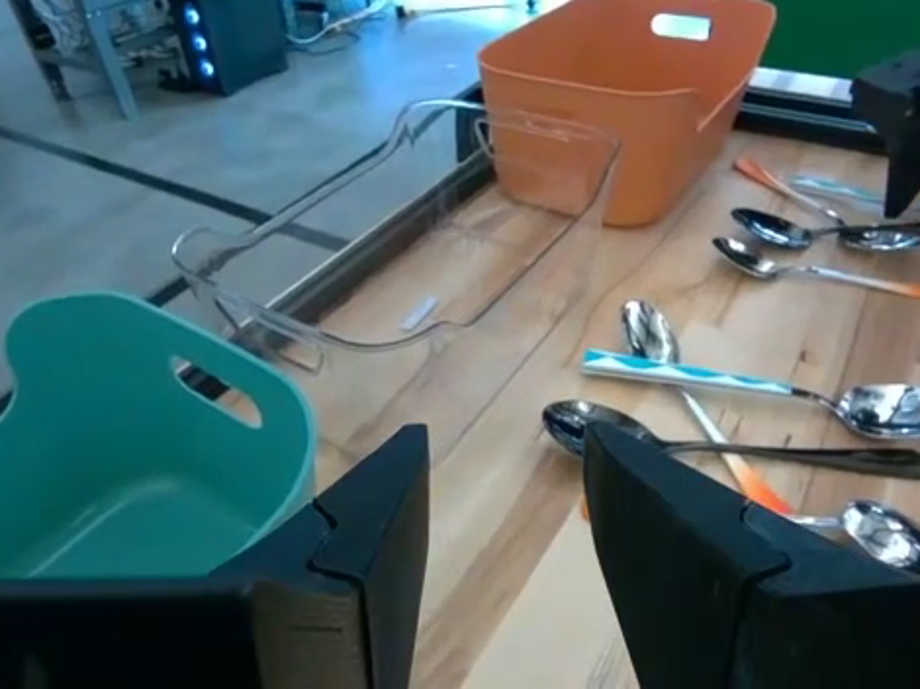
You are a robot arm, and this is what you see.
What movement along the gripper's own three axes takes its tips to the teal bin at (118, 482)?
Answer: 0.190 meters left, 0.132 meters down, 0.199 meters forward
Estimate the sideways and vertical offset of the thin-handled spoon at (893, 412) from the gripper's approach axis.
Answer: 0.233 meters right, 0.098 meters down
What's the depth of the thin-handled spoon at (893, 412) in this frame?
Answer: 0.344 meters
